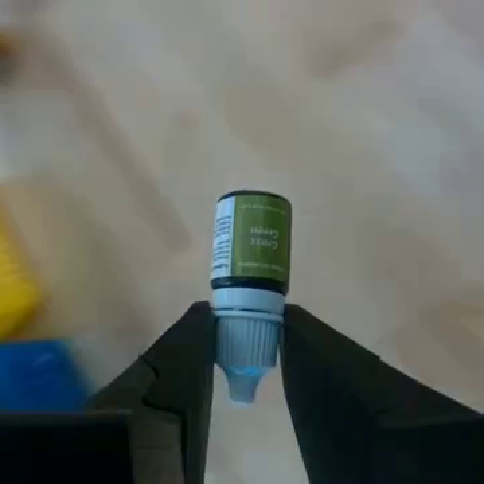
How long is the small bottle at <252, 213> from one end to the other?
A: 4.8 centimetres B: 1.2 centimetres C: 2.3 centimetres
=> A
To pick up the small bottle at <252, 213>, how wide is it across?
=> 1.7 centimetres.
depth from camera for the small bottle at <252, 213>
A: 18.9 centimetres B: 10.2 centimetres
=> B
